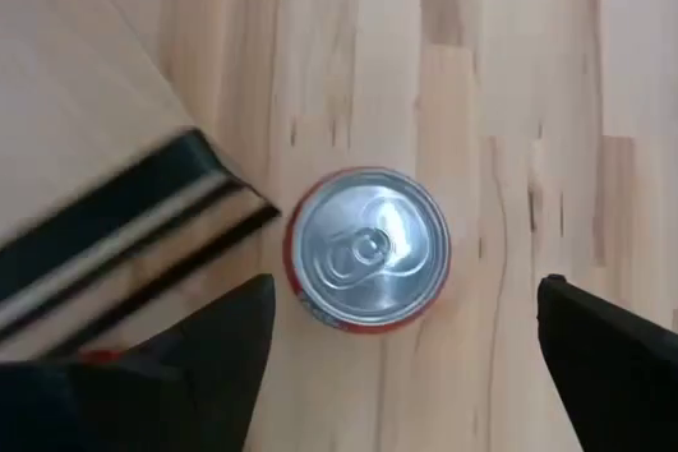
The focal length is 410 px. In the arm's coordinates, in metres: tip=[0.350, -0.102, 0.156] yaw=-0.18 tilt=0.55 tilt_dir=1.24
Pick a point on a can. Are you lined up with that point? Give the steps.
Can: pixel (368, 249)
Going straight down, the gripper lands at: (392, 296)
Gap right in the image ≈ -0.008 m
Gap up in the image ≈ 0.016 m
Image right, in the arm's axes = (cos(yaw), sin(yaw)) = (cos(-0.18), sin(-0.18)) = (0.984, -0.179)
Image up, in the arm's axes = (-sin(yaw), cos(yaw)) = (0.179, 0.984)
Move = gap right × image right + gap up × image up = -0.008 × (0.984, -0.179) + 0.016 × (0.179, 0.984) = (-0.005, 0.017) m
Goal = tip + move = (0.350, -0.102) + (-0.005, 0.017) = (0.345, -0.085) m
Distance to move = √((-0.005)² + 0.017²) = 0.018 m
Lined up (within 0.02 m)? 0.018 < 0.02, so yes
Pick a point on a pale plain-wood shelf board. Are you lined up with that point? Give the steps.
Pale plain-wood shelf board: pixel (535, 98)
Going straight down, the gripper lands at: (392, 296)
Gap right in the image ≈ 0.115 m
Gap up in the image ≈ 0.135 m
Image right, in the arm's axes = (cos(yaw), sin(yaw)) = (cos(-0.18), sin(-0.18)) = (0.984, -0.179)
Image up, in the arm's axes = (-sin(yaw), cos(yaw)) = (0.179, 0.984)
Move = gap right × image right + gap up × image up = 0.115 × (0.984, -0.179) + 0.135 × (0.179, 0.984) = (0.137, 0.112) m
Goal = tip + move = (0.350, -0.102) + (0.137, 0.112) = (0.487, 0.010) m
Distance to move = √(0.137² + 0.112²) = 0.177 m
Lined up (within 0.02 m)? 0.177 ≥ 0.02, so no
